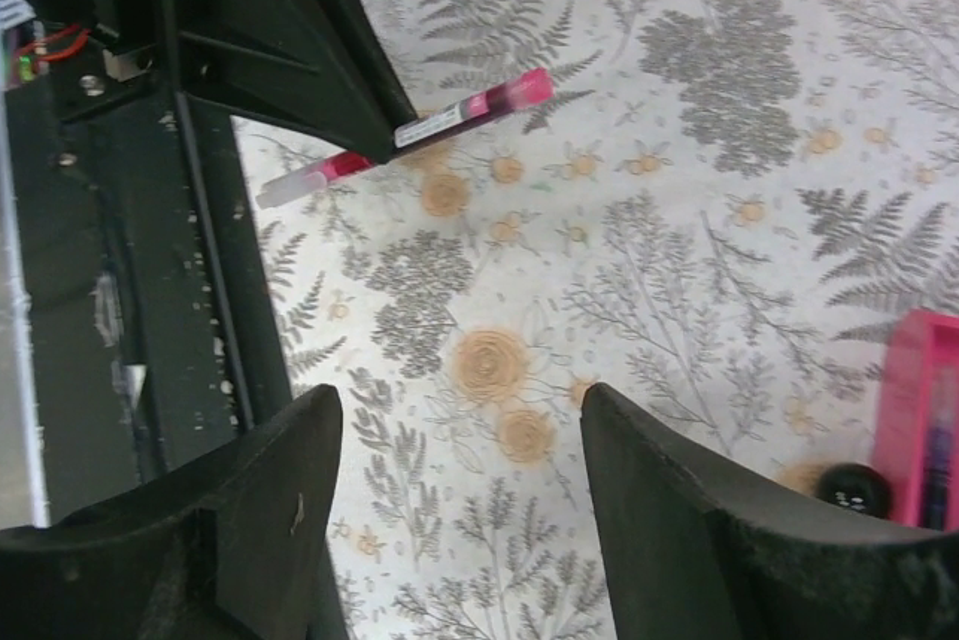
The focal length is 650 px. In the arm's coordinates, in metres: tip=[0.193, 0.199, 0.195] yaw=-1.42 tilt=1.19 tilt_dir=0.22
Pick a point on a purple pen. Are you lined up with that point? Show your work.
Purple pen: at (525, 91)
Spot straight below the gripper: (527, 468)
Offset right in the picture ≈ 0.017 m
Offset up in the picture ≈ 0.093 m
Picture right, in the arm's axes = (cos(yaw), sin(yaw)) = (cos(-1.42), sin(-1.42)) = (0.150, -0.989)
Picture up, in the arm's axes = (-sin(yaw), cos(yaw)) = (0.989, 0.150)
Move = offset right · picture right + offset up · picture up = 0.017 · (0.150, -0.989) + 0.093 · (0.989, 0.150) = (0.095, -0.003) m
Target = tip + move = (0.193, 0.199) + (0.095, -0.003) = (0.288, 0.196) m
Length of the move = √(0.095² + (-0.003)²) = 0.095 m
Lined up (within 0.02 m)? 0.095 ≥ 0.02, so no
